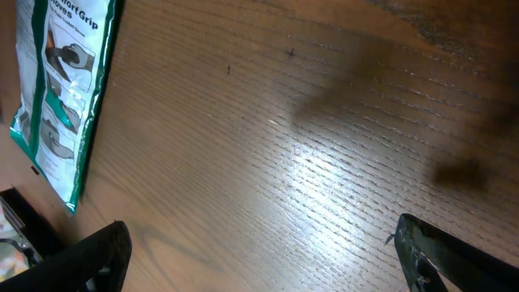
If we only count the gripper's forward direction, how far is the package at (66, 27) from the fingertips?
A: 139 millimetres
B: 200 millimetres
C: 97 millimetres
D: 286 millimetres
A
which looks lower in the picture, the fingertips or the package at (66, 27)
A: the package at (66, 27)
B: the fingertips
B
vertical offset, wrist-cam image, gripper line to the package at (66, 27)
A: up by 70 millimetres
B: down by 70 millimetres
A
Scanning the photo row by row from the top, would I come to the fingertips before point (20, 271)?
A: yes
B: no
A
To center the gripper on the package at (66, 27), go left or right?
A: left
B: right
A
